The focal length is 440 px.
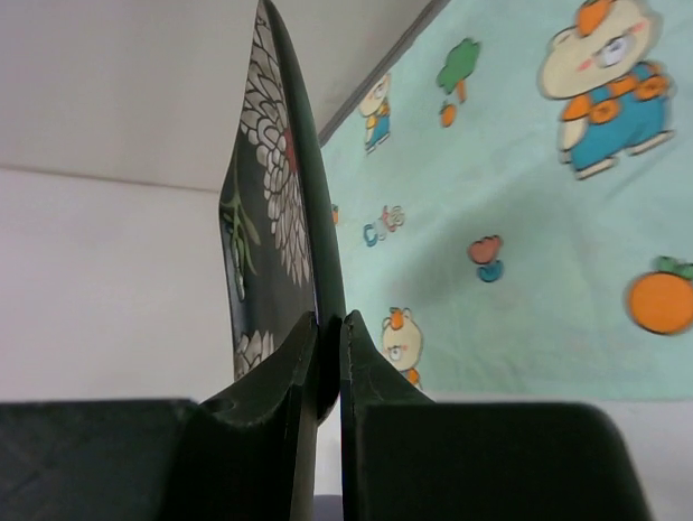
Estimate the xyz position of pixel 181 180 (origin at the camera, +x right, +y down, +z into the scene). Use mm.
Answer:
(-309, -149, 831)

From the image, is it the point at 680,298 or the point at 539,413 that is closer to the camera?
the point at 539,413

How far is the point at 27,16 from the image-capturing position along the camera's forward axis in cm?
46.0

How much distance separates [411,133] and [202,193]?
0.55m

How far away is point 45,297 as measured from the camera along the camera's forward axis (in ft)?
2.36

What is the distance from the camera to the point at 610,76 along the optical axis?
0.866 feet

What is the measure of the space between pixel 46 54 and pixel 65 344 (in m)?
0.44

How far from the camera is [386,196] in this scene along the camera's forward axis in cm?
49.3

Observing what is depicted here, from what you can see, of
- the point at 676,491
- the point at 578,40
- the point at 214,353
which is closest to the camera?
the point at 676,491

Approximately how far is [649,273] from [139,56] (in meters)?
0.56

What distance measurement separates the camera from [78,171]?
767 mm

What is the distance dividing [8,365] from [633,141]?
33.12 inches

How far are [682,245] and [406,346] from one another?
0.858 ft

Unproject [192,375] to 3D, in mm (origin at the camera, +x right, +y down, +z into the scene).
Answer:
(-278, 207, 791)

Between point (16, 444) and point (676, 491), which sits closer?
point (16, 444)

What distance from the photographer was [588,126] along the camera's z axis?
0.27 meters

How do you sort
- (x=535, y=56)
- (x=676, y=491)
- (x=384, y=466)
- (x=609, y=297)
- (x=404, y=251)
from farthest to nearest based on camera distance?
(x=404, y=251)
(x=535, y=56)
(x=609, y=297)
(x=676, y=491)
(x=384, y=466)

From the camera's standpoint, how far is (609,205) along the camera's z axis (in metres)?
0.26

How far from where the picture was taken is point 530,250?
1.019 ft

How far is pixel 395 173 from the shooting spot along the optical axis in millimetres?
479

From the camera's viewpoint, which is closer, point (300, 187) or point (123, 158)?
point (300, 187)

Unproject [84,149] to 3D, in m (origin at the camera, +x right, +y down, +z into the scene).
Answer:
(-0.419, -0.177, 0.705)

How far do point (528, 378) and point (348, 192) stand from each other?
0.35 meters
